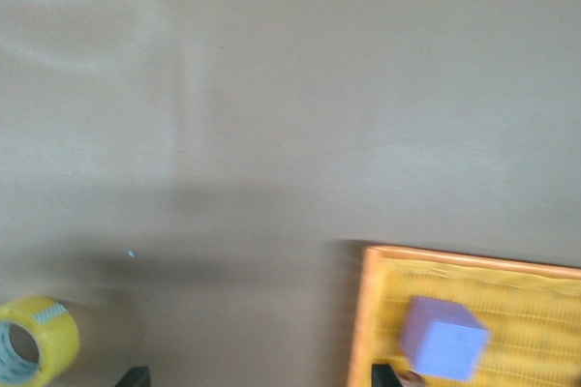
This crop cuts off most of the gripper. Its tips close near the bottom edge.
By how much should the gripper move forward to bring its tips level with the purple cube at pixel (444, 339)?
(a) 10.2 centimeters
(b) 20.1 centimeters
b
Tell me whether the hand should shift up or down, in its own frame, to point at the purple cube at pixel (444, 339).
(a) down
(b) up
a
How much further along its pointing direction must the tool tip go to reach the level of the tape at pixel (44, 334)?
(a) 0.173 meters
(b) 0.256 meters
b
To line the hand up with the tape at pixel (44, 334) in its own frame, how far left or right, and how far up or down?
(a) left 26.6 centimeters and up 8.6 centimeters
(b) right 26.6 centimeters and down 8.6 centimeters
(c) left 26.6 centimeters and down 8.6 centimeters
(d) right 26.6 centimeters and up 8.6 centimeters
c
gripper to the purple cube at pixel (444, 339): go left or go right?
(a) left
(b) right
b
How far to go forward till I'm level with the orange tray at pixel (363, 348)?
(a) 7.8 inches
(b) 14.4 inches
a
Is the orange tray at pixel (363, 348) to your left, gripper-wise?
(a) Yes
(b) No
b
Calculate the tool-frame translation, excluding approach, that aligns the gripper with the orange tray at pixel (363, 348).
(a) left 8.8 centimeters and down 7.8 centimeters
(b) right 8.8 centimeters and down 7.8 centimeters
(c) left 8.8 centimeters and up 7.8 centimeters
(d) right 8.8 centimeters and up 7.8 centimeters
b
